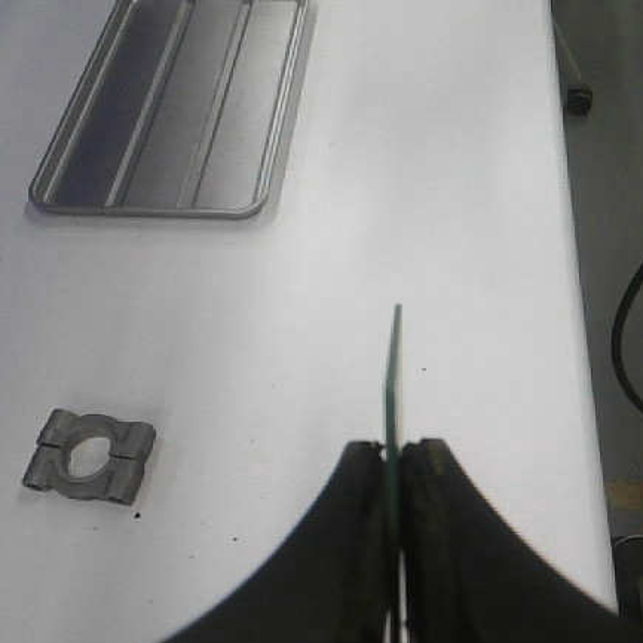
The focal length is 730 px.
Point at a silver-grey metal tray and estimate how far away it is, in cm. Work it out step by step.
Pixel: (171, 129)
Edges: (69, 104), (286, 109)
Size in the image = sqrt((286 - 69)**2 + (109 - 104)**2) = 217 px
Physical size ~ 14.5 cm
Depth = focal length * physical size / size in the image = 730 * 14.5 / 217 = 48.8 cm
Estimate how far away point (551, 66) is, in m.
0.509
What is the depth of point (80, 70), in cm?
52.6
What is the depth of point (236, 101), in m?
0.498
